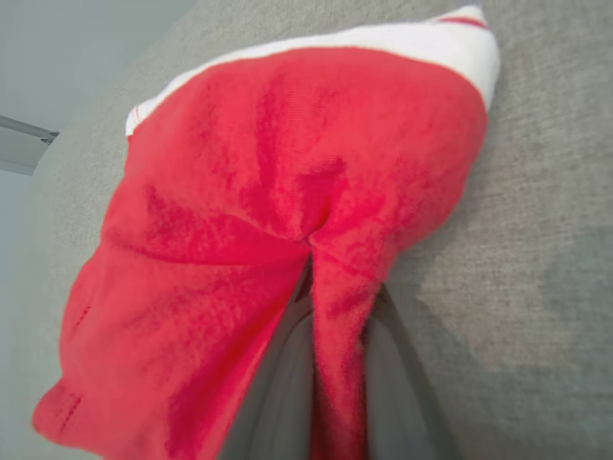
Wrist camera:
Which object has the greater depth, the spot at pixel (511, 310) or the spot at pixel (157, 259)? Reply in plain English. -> Seen from the camera, of the spot at pixel (511, 310) and the spot at pixel (157, 259) the further one is the spot at pixel (157, 259).
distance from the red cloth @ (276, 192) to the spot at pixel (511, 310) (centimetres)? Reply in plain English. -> distance from the red cloth @ (276, 192) to the spot at pixel (511, 310) is roughly 6.8 cm
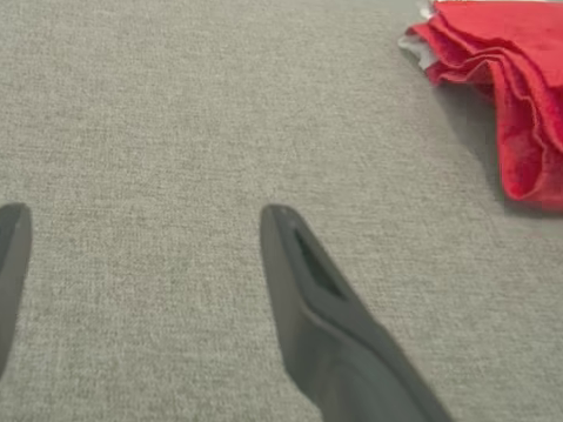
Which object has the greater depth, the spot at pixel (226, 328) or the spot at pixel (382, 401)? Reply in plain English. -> Seen from the camera, of the spot at pixel (226, 328) and the spot at pixel (382, 401) the further one is the spot at pixel (226, 328).
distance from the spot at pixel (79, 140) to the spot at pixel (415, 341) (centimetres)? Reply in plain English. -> distance from the spot at pixel (79, 140) to the spot at pixel (415, 341) is roughly 13.4 cm
